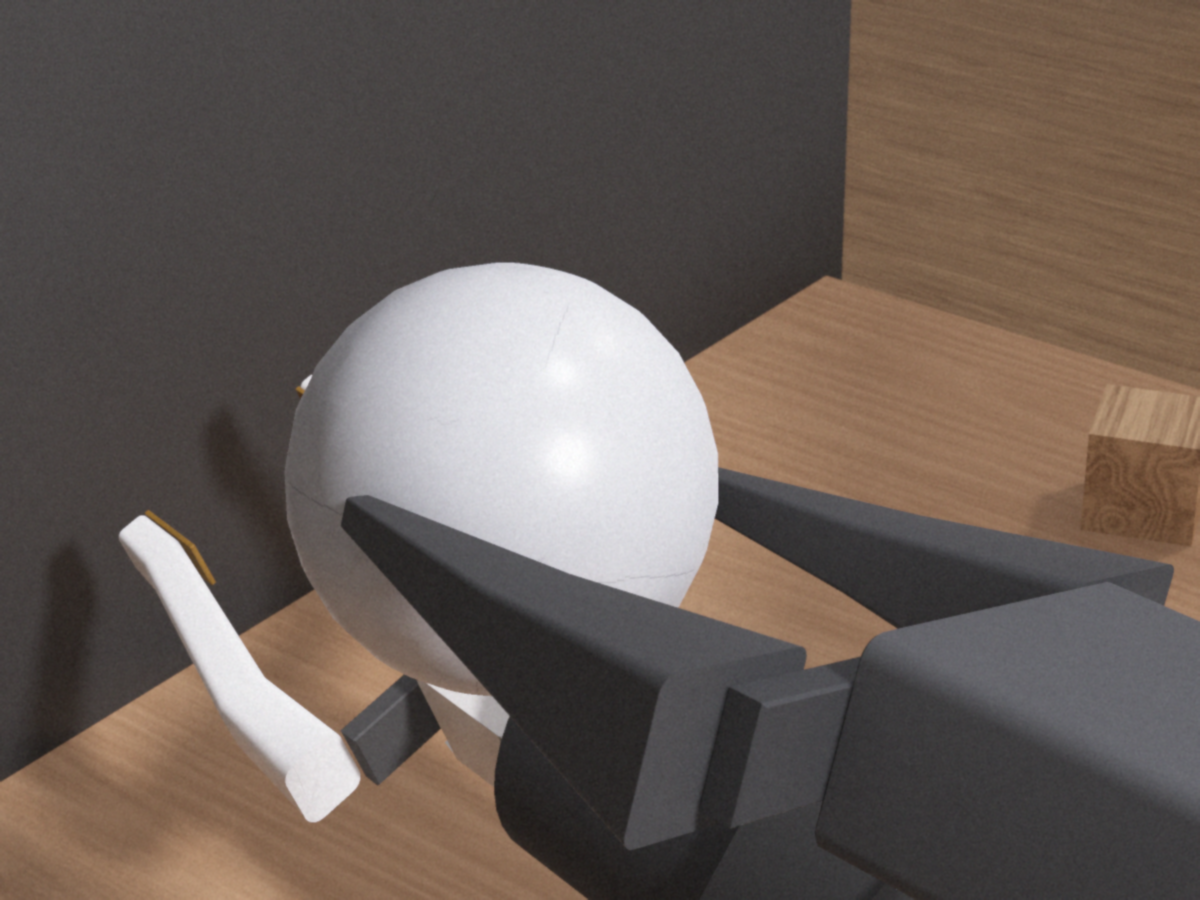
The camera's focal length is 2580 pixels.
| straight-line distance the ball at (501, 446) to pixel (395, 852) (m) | 0.39 |
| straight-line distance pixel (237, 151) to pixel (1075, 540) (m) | 0.31 |
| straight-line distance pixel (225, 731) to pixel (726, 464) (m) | 0.23 |
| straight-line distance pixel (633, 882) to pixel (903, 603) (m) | 0.20 |
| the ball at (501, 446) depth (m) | 0.37 |
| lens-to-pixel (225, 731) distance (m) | 0.78 |
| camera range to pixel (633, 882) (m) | 0.57 |
